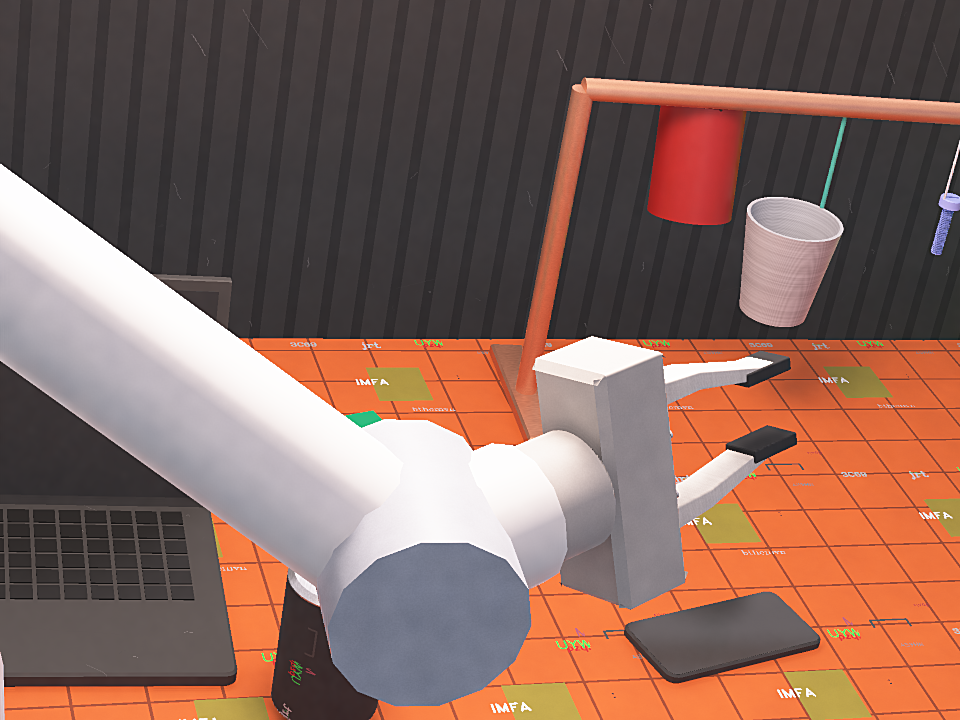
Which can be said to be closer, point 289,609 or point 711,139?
point 289,609

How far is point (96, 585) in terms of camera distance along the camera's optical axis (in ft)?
5.238

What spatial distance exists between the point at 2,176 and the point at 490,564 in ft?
0.964

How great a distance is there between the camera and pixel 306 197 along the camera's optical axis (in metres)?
2.266

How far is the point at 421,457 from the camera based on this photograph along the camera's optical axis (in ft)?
3.590

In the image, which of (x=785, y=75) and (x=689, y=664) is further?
(x=785, y=75)

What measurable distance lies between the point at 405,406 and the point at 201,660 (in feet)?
1.379

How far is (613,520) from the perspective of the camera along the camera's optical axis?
1.145m

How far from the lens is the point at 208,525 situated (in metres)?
1.685

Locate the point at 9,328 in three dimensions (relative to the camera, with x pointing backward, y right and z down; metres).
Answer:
(-1.038, -0.219, -0.015)

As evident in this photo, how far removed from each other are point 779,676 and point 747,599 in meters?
0.085

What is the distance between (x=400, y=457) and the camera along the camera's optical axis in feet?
3.581

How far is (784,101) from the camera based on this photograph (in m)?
1.832

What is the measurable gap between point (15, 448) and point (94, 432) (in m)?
0.059

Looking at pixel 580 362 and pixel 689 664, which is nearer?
pixel 580 362

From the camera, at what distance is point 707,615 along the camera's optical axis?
5.547ft

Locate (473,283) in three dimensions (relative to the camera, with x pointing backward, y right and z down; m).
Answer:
(-2.372, -0.007, -0.082)
